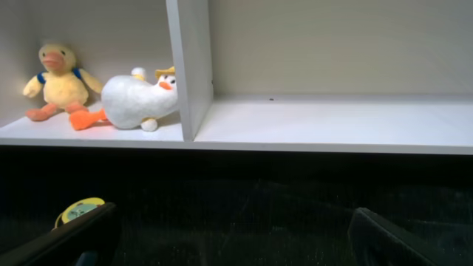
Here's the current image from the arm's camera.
Which way do you tap the white duck at 138,102, left or right in this view, to close the gap between it and the yellow plush duck at 63,78?
Left

If someone who confuses left with right were asked to point at the object on the right here, which would they point at, the yellow plush duck at 63,78 or the white duck at 138,102?
The yellow plush duck

